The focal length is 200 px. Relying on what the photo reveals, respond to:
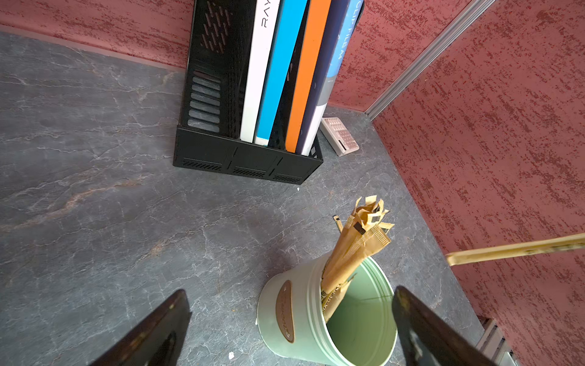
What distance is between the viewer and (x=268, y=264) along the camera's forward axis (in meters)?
0.34

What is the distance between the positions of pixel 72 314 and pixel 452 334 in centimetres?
32.7

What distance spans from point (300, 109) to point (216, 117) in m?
0.21

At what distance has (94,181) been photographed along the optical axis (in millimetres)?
276

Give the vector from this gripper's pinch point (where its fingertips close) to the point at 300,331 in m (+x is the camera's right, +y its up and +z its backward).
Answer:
(0.010, -0.088, -0.107)

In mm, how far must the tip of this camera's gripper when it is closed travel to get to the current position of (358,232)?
92

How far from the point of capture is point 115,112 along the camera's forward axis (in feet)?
1.09

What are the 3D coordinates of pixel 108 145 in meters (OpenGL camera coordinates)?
(-0.271, 0.050, -0.305)

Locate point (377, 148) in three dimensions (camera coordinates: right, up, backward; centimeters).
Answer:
(31.0, 11.0, -72.7)

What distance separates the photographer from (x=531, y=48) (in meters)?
0.51

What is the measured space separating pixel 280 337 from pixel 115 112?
39.8 centimetres

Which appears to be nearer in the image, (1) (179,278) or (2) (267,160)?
(1) (179,278)

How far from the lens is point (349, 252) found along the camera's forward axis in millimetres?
172

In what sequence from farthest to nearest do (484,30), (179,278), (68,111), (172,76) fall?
1. (484,30)
2. (172,76)
3. (68,111)
4. (179,278)

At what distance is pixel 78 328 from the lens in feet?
0.69

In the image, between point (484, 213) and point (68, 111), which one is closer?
point (68, 111)

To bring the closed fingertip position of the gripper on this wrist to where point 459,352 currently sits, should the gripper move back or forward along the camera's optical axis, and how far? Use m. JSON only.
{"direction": "back", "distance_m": 0.035}

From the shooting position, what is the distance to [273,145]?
399 mm

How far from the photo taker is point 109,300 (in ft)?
0.76

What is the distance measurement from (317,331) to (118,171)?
32.6cm

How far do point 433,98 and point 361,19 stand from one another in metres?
0.37

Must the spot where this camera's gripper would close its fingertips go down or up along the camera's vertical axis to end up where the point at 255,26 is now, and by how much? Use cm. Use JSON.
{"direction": "up", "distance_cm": 19.5}

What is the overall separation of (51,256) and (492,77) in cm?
95.9

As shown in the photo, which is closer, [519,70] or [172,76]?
[172,76]

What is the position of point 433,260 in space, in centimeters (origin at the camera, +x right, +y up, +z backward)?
(40.2, -20.9, -57.6)

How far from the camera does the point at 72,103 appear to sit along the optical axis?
308mm

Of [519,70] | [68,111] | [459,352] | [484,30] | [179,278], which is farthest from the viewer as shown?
[484,30]
